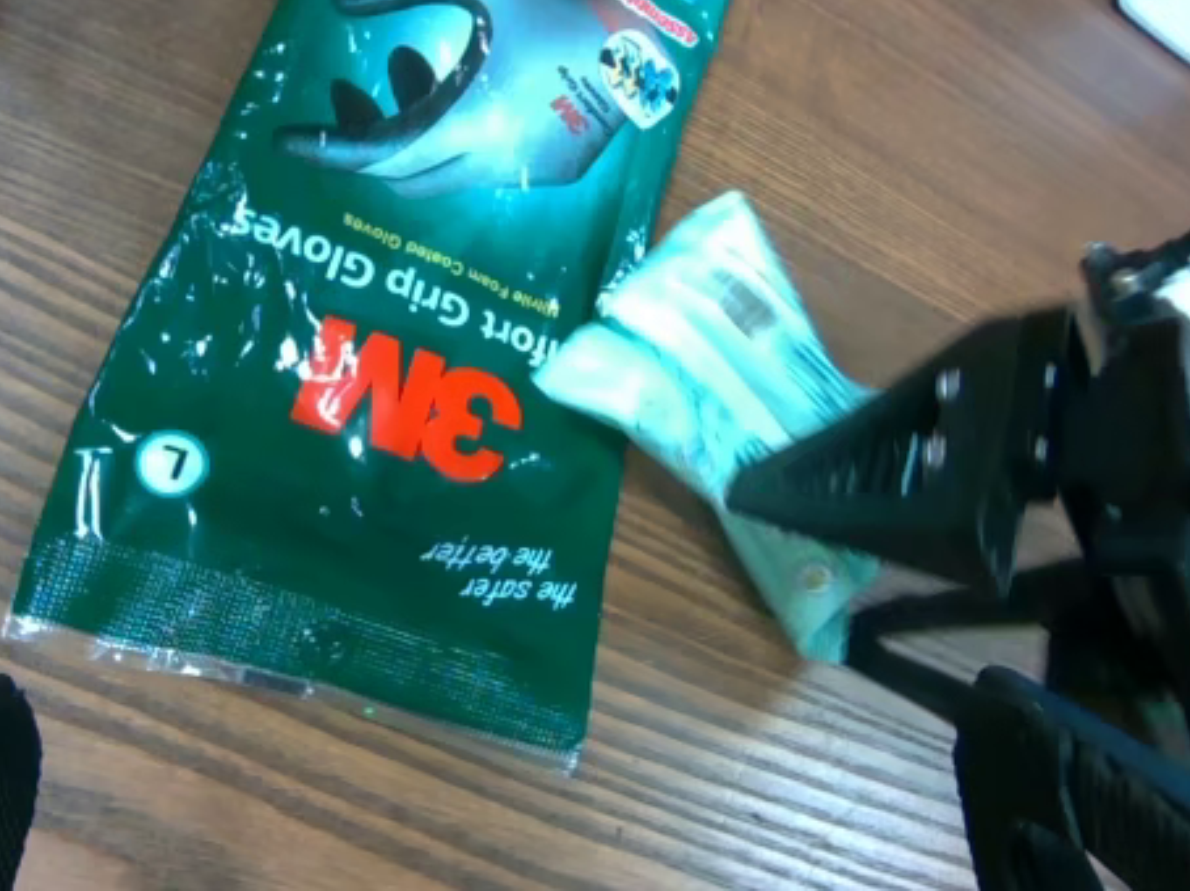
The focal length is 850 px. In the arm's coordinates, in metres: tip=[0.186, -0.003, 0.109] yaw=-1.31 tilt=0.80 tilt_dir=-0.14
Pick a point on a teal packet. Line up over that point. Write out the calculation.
Teal packet: at (323, 533)
Going straight down, the gripper lands at: (321, 682)
Offset right in the picture ≈ -0.003 m
Offset up in the picture ≈ 0.036 m
Picture right, in the arm's axes = (cos(yaw), sin(yaw)) = (cos(-1.31), sin(-1.31)) = (0.258, -0.966)
Picture up, in the arm's axes = (-sin(yaw), cos(yaw)) = (0.966, 0.258)
Move = offset right × picture right + offset up × picture up = -0.003 × (0.258, -0.966) + 0.036 × (0.966, 0.258) = (0.034, 0.012) m
Goal = tip + move = (0.186, -0.003) + (0.034, 0.012) = (0.220, 0.009) m
Distance to move = √(0.034² + 0.012²) = 0.036 m
Lined up before moving (within 0.02 m)? 0.036 ≥ 0.02, so no
